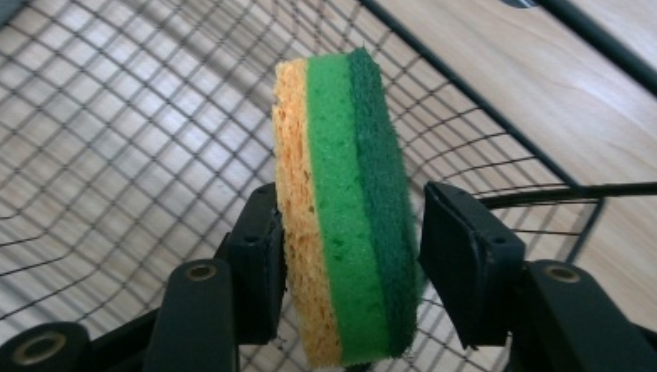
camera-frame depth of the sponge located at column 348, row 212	3.2 in
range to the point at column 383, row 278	3.3 in
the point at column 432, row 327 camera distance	7.1 in
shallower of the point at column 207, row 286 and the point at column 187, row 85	the point at column 207, row 286
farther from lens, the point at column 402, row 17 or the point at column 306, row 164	the point at column 402, row 17
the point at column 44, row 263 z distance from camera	6.0 in
